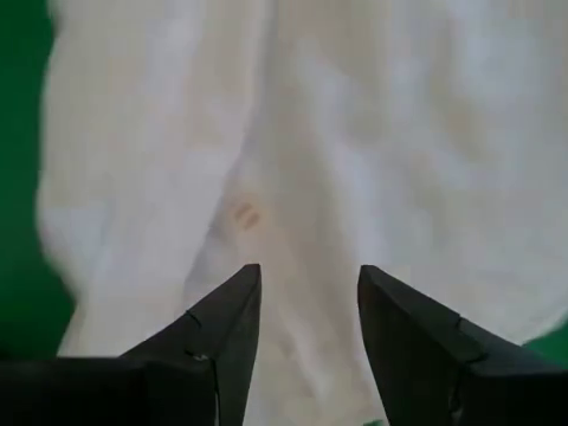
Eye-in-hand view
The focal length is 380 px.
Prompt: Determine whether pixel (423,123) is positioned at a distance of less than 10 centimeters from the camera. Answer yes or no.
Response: no

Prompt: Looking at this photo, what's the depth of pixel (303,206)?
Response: 23.3 centimeters

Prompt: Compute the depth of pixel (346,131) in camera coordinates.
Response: 23.1 centimeters

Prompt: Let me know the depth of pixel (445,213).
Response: 24.4 centimeters

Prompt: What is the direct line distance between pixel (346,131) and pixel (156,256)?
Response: 13.6 centimeters

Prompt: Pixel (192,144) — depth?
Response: 22.2 centimeters

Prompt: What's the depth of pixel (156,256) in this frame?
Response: 22.7 centimeters

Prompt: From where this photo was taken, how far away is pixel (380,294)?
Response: 8.6 centimeters

